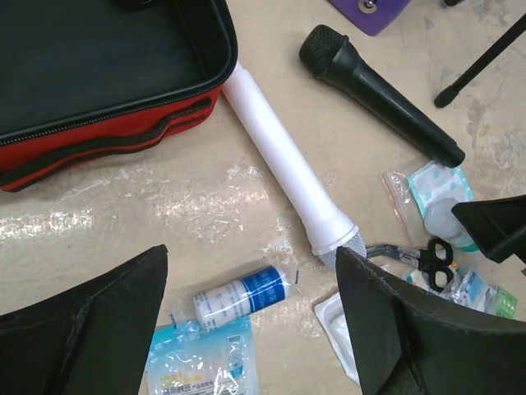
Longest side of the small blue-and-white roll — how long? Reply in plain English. Measured along its longest side, the small blue-and-white roll is about 80 mm.
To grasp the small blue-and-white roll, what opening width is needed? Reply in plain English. Side to side, the width of the small blue-and-white roll is about 31 mm.
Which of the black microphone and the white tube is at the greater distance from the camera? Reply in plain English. Between the white tube and the black microphone, the one that lies farther from the camera is the black microphone.
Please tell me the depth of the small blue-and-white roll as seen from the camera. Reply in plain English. The small blue-and-white roll appears at a camera distance of 268 mm.
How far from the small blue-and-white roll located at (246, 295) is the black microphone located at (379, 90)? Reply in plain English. Measured in 3D, the distance from the black microphone to the small blue-and-white roll is 249 mm.
